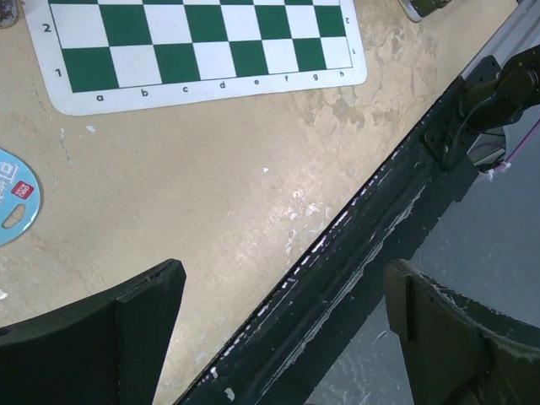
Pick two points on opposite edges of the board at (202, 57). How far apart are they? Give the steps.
Physical size: about 33.4 cm
Edge pixels: (37, 57), (364, 57)
Size in pixels = 364 - 37 = 327 px
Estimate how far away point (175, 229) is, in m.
0.345
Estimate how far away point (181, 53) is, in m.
0.349
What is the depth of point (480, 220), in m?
0.532
